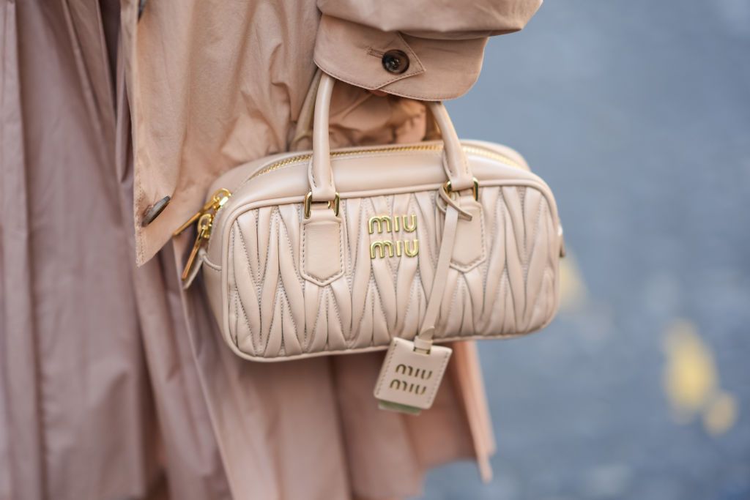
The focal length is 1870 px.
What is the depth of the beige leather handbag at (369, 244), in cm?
138.0
